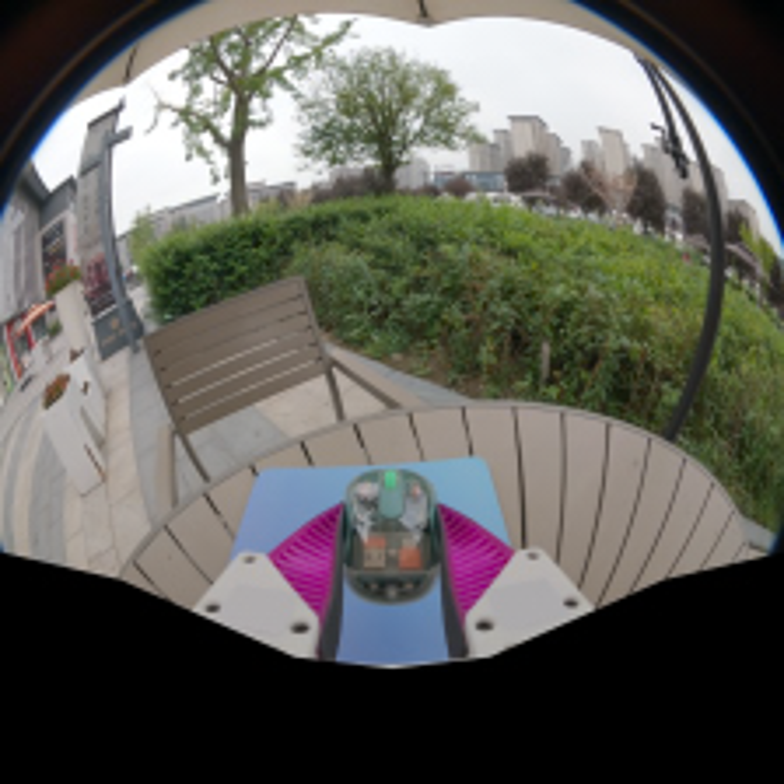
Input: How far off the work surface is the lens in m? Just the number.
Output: 0.257
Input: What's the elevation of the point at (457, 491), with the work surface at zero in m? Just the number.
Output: 0.000
